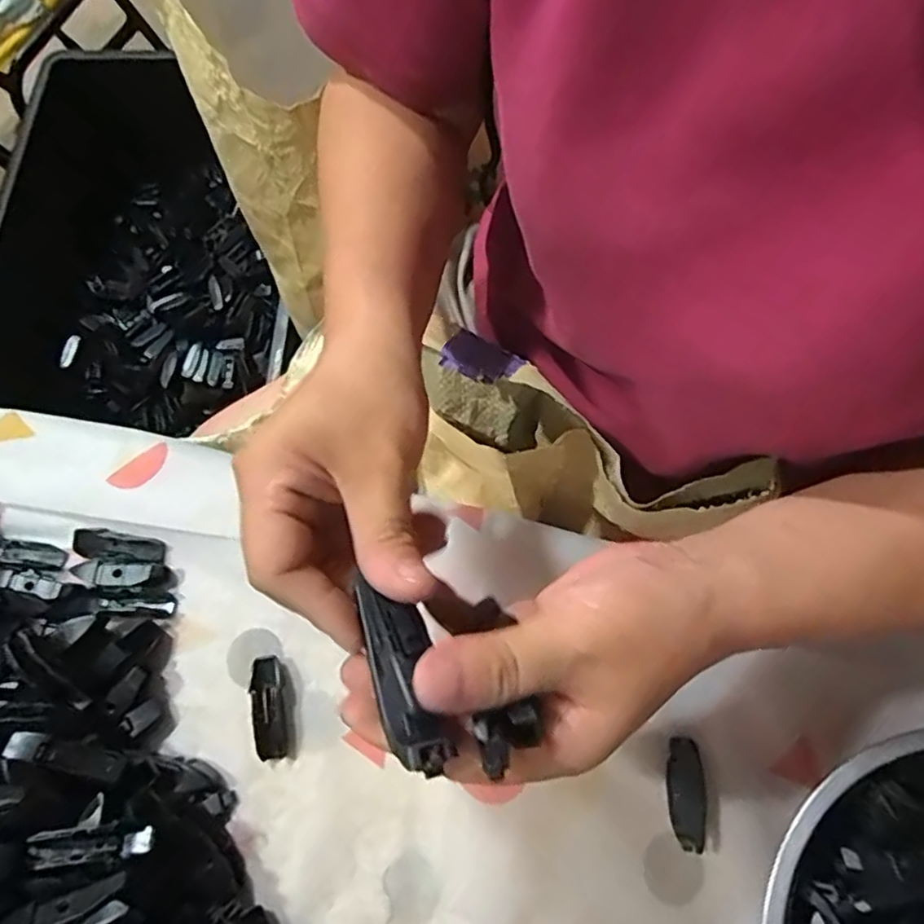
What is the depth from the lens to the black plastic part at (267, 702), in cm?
34.1
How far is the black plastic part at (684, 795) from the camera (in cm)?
31.6
